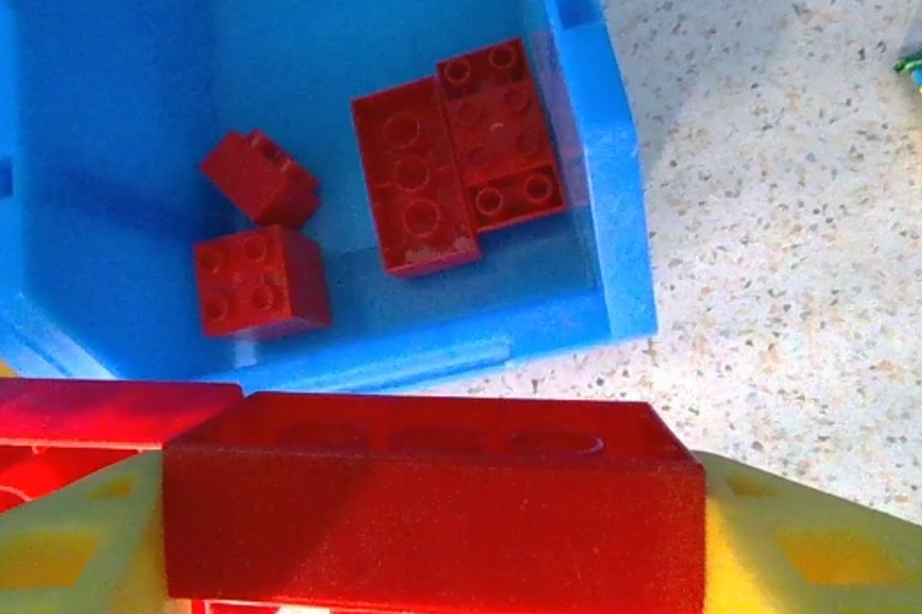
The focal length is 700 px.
Suppose both were swapped for identical balls at the same spots. Which ball would appear larger, the long red plastic brick at [478, 512] or the red lego at [262, 282]?
Answer:
The long red plastic brick.
If the long red plastic brick at [478, 512] were in the middle of the frame, which direction, left or right, would the camera turn to put the red lego at [262, 282] there instead?
Answer:
Left.
Printed on a clear overhead transparency and flipped over, which side of the red lego at [262, 282] would the long red plastic brick at [478, 512] show up on, left or right?
Answer:
Left.
